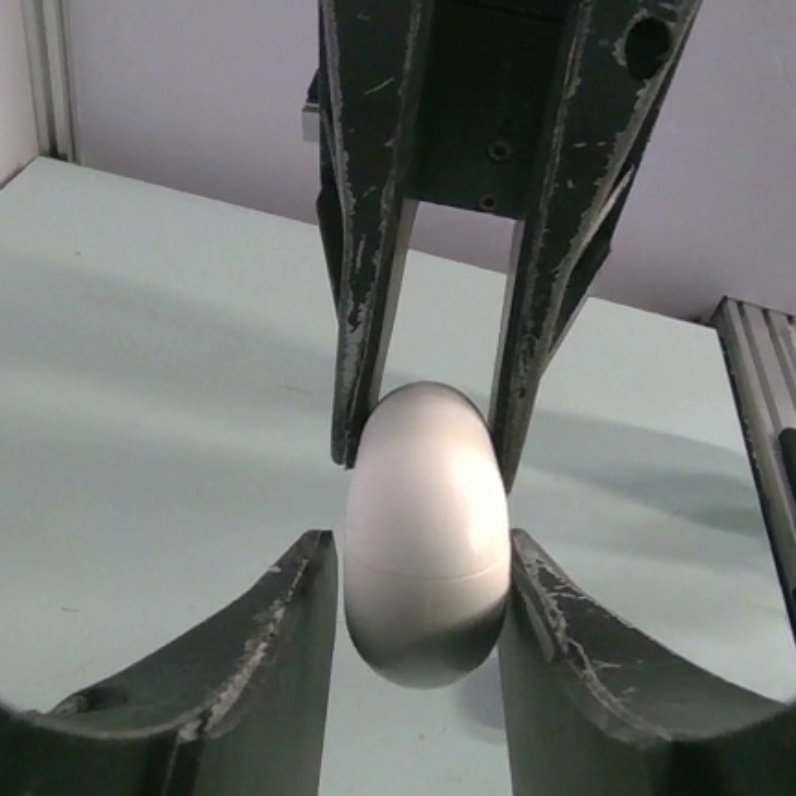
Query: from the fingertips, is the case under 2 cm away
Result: no
